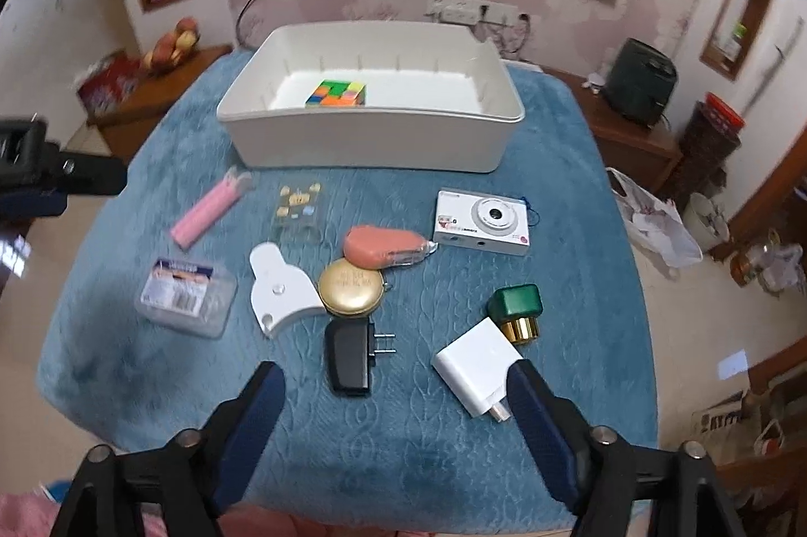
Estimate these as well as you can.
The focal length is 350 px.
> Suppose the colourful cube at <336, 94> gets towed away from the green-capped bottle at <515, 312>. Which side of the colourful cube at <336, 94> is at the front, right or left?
left
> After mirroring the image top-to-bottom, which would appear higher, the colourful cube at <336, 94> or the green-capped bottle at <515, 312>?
the green-capped bottle
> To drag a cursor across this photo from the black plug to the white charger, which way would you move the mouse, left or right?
right
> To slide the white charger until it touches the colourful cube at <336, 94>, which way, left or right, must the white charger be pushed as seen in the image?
left
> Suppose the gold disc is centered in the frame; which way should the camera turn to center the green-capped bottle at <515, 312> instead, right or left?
right
